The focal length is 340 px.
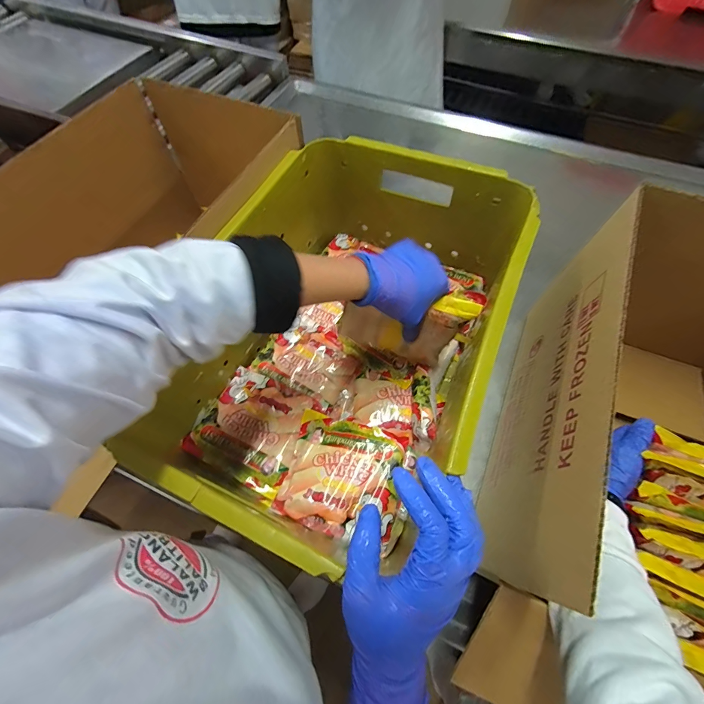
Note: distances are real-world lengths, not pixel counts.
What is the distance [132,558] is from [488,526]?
0.384m

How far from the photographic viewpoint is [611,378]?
0.289m

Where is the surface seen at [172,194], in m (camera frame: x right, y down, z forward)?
(-0.369, -0.324, 0.697)

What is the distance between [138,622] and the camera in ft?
0.569

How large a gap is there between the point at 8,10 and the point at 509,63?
187.9 centimetres

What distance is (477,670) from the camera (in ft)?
1.202

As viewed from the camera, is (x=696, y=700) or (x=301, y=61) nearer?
(x=696, y=700)

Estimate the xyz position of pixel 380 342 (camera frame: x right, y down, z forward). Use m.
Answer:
(0.040, -0.014, 0.482)

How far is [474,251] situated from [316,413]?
0.374m

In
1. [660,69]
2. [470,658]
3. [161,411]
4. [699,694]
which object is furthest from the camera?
[660,69]

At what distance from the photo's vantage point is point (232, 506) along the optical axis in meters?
0.277

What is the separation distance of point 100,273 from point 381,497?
0.383m

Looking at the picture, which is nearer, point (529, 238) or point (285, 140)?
point (529, 238)

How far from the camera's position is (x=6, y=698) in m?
0.119

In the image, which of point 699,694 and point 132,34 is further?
point 132,34

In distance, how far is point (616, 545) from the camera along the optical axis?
336 millimetres

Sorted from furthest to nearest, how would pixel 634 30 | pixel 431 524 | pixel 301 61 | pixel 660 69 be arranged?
pixel 301 61, pixel 634 30, pixel 660 69, pixel 431 524

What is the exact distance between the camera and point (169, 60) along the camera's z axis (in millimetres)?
1121

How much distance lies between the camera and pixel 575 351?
37.2 cm

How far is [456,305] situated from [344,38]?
1.154 m

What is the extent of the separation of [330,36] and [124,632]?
4.782 feet

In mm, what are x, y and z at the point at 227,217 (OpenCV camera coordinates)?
(-159, -172, 432)

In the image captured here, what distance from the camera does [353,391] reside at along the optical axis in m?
0.538
